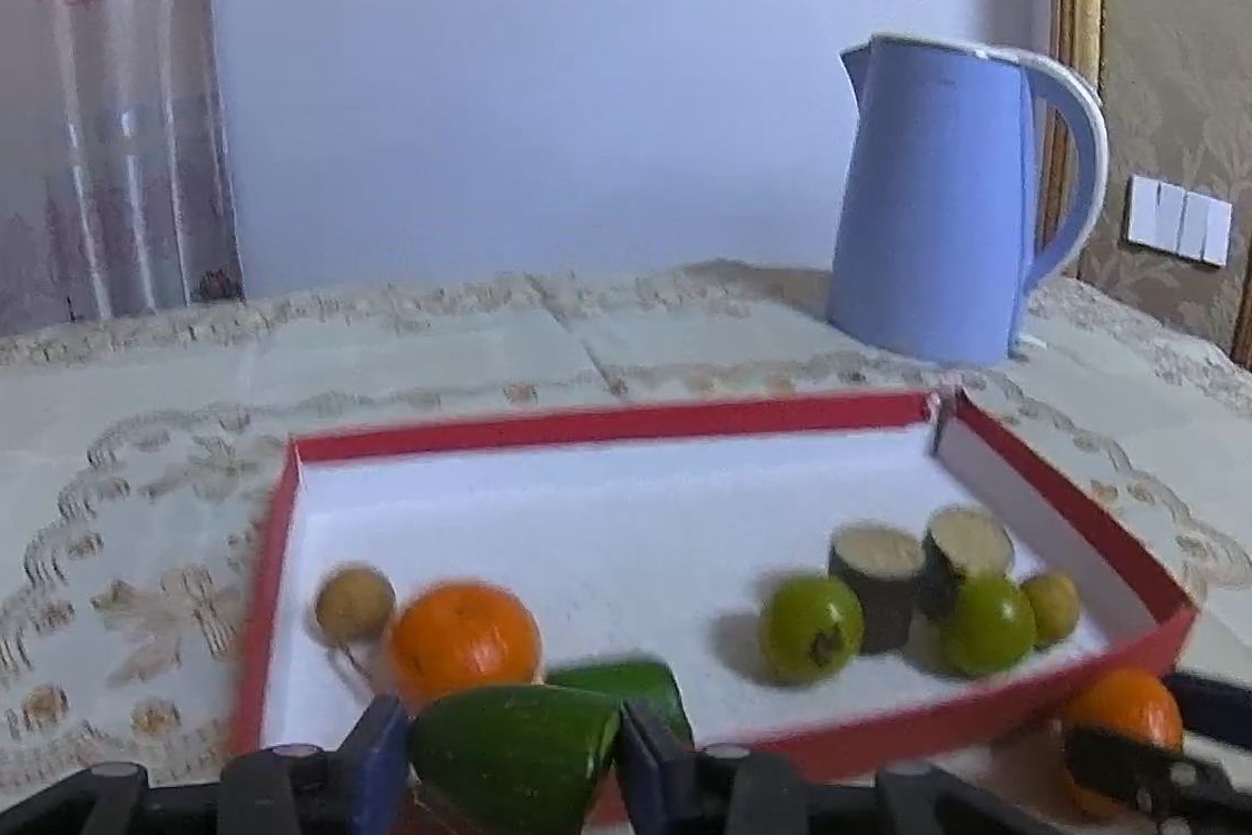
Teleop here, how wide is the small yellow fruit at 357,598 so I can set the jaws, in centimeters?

2.7

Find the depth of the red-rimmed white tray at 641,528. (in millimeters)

332

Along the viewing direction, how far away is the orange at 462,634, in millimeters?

229

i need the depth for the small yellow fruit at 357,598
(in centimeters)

26.4

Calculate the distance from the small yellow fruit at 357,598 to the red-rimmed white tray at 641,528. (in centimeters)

12.4

